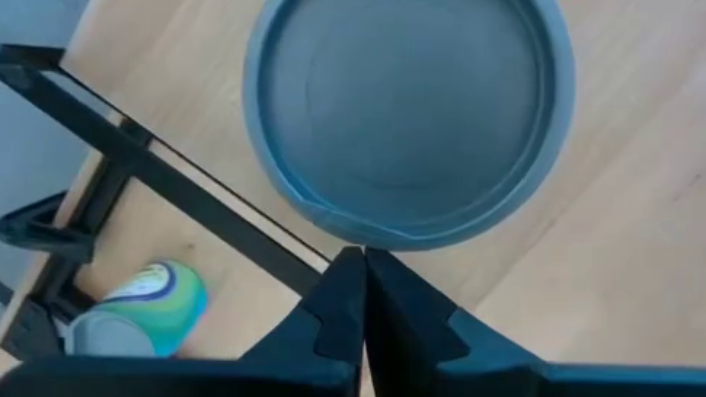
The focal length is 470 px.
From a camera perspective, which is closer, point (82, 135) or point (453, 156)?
point (453, 156)

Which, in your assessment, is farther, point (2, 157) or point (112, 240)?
point (2, 157)

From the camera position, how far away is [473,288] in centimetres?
35.4

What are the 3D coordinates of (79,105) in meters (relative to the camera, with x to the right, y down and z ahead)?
(-0.094, -0.032, 0.154)

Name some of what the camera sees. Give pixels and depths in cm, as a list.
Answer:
- can (163, 309): 32.2 cm

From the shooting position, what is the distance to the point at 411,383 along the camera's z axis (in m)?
0.071

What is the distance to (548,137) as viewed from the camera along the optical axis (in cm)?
9.8

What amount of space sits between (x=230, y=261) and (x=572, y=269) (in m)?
0.250

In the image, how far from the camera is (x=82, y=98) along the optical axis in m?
0.181

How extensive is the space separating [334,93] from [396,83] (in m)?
0.014

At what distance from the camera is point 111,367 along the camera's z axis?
3.5cm

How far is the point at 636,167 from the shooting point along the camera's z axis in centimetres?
32.0

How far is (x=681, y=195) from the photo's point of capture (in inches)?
12.69

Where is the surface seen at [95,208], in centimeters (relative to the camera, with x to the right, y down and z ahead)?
(-19.9, 0.8, 34.9)

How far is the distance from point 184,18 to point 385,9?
104mm

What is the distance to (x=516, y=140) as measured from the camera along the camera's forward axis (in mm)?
101

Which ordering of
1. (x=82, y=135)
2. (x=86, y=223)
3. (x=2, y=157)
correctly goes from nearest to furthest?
(x=82, y=135), (x=86, y=223), (x=2, y=157)

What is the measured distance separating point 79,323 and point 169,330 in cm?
5.8
